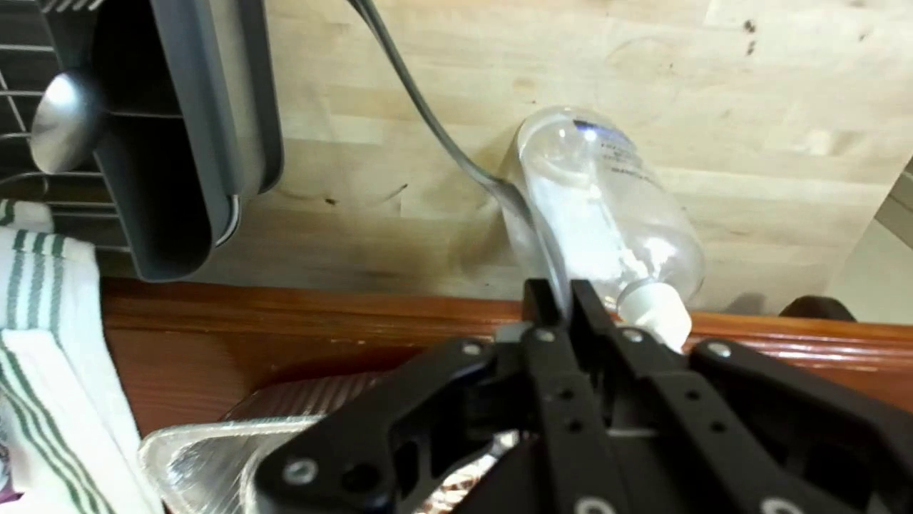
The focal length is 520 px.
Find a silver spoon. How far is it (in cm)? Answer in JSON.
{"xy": [65, 133], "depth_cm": 25.0}
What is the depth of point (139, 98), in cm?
27.3
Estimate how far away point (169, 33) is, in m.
0.24
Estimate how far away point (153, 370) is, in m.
0.37
